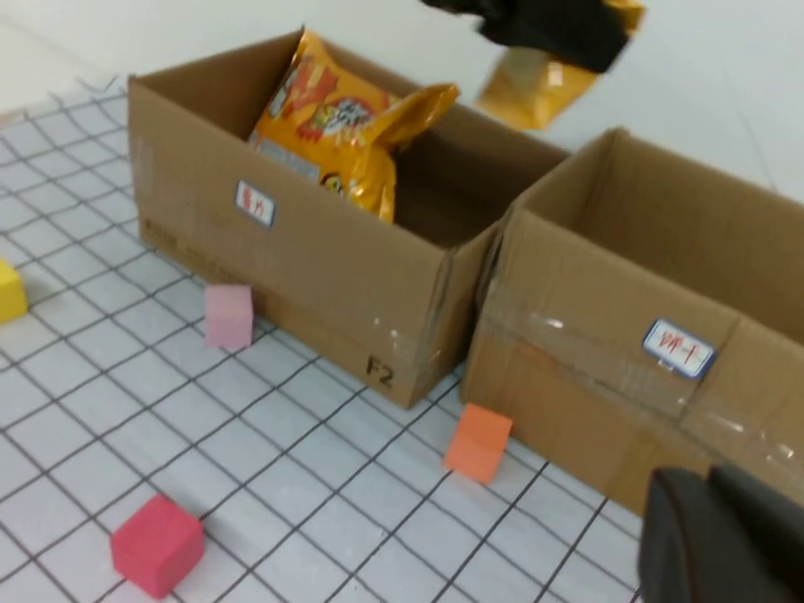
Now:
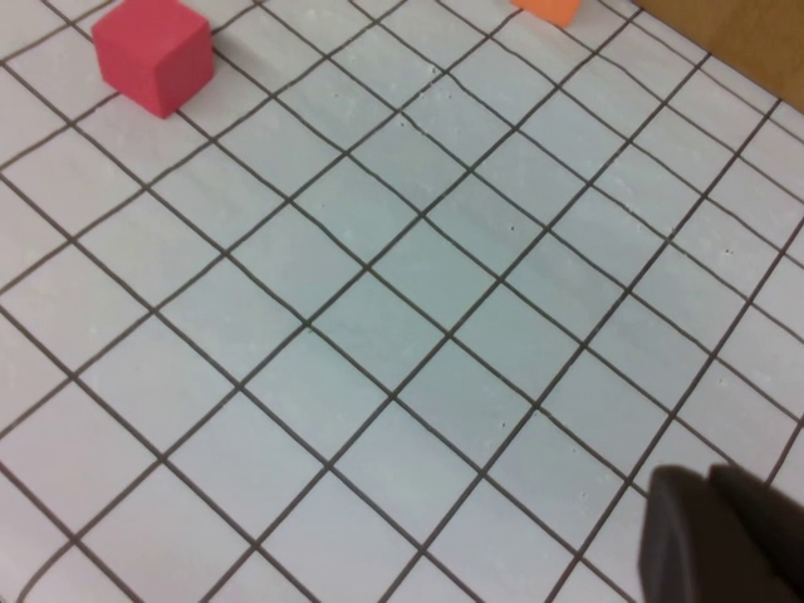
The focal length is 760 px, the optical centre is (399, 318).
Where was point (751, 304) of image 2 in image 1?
out of view
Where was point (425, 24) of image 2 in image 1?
[375, 491]
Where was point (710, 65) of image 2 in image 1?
[608, 509]
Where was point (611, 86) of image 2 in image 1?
[527, 535]
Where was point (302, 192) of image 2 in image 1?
out of view
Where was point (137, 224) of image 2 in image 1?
out of view
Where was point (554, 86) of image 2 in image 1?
[480, 539]
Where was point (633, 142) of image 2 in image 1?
[549, 589]
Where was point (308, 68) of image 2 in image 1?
[280, 540]
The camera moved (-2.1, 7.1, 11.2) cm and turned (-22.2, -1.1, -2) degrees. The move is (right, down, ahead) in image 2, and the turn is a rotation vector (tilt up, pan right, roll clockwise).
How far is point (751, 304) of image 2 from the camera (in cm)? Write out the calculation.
Match in image 1: out of view, so can't triangulate
Estimated depth ≈ 37.3 cm
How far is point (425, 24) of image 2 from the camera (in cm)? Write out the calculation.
Match in image 1: (375, 491)
Lens distortion: small
Corrected for the turn = (375, 491) rotated by (22.2, 1.1, 2) degrees = (389, 192)
Shift in y = 192 − 24 = 168 px
Pixels from centre = 192 − 318 = -126 px
Depth = (focal length × move down − pixels from centre × move ahead) / shift = (760 × 7.1 − (-126) × 11.2) / 168 = (5396 − (-1411.2)) / 168 = 6807.2 / 168 = 40.5 cm
